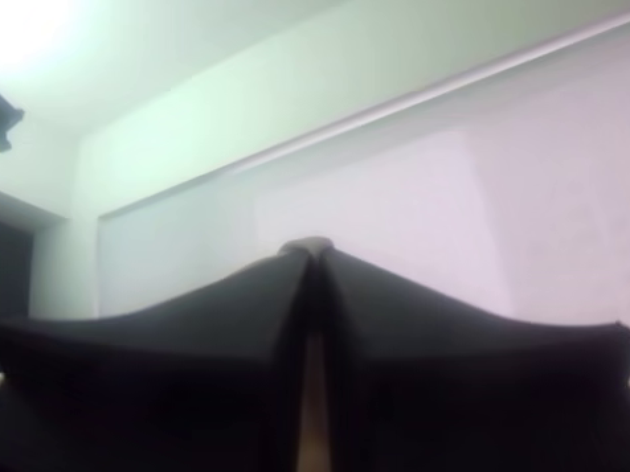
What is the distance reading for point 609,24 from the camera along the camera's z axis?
778 mm

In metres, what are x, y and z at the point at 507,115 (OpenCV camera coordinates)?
(0.413, -0.244, 0.886)

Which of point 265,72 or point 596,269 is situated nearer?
point 596,269

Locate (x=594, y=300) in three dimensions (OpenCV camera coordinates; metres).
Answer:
(0.532, 0.152, 0.756)

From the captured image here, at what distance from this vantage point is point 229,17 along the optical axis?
3.750 feet

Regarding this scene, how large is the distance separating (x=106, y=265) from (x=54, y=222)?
43.3 cm

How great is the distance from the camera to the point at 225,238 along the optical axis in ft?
3.899

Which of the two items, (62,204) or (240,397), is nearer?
(240,397)

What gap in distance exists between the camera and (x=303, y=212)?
1089 millimetres

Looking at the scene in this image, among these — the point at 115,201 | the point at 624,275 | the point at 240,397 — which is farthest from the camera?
the point at 115,201

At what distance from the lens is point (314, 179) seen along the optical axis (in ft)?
3.568

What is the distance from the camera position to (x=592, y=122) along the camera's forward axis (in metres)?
0.792

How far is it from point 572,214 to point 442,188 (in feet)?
0.928

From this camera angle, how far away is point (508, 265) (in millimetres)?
850

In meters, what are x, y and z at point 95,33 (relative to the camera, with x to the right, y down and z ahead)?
(-0.655, -0.565, 1.128)

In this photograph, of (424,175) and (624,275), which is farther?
(424,175)

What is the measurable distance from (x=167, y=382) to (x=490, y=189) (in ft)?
3.055

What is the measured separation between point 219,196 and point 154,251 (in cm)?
28.8

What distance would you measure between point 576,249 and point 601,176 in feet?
0.508

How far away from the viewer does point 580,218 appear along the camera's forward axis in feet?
2.591

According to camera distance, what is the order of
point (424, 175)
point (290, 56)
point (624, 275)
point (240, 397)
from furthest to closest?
point (290, 56) → point (424, 175) → point (624, 275) → point (240, 397)

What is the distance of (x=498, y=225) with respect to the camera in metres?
0.869

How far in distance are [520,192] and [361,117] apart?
0.414 meters
